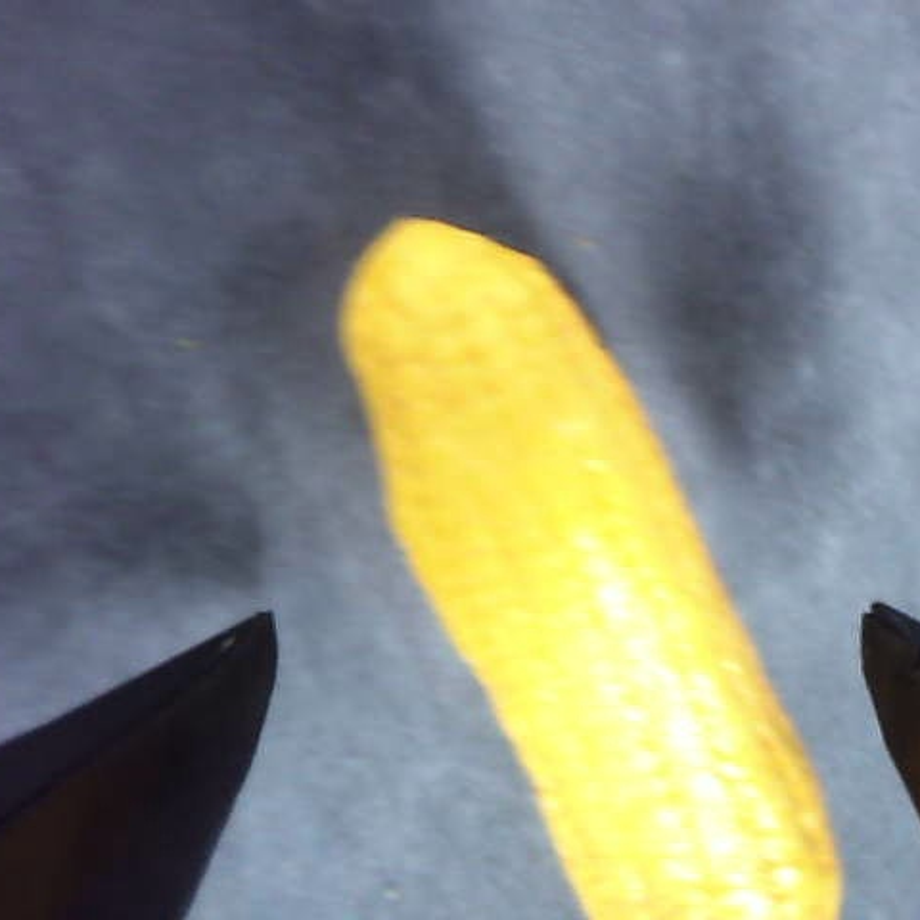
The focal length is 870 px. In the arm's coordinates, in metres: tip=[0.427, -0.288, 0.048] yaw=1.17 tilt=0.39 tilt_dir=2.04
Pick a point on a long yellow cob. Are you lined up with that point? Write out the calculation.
Long yellow cob: at (577, 614)
Going straight down, the gripper lands at: (571, 637)
Error right in the image ~ -0.001 m
Error up in the image ~ 0.005 m
Image right, in the arm's axes = (cos(yaw), sin(yaw)) = (cos(1.17), sin(1.17)) = (0.390, 0.921)
Image up, in the arm's axes = (-sin(yaw), cos(yaw)) = (-0.921, 0.390)
Move = error right * image right + error up * image up = -0.001 * (0.390, 0.921) + 0.005 * (-0.921, 0.390) = (-0.005, 0.001) m
New position = tip + move = (0.427, -0.288) + (-0.005, 0.001) = (0.422, -0.287) m
Distance to move = sqrt((-0.005)**2 + 0.001**2) = 0.005 m
Lined up (within 0.02 m)? 0.005 < 0.02, so yes
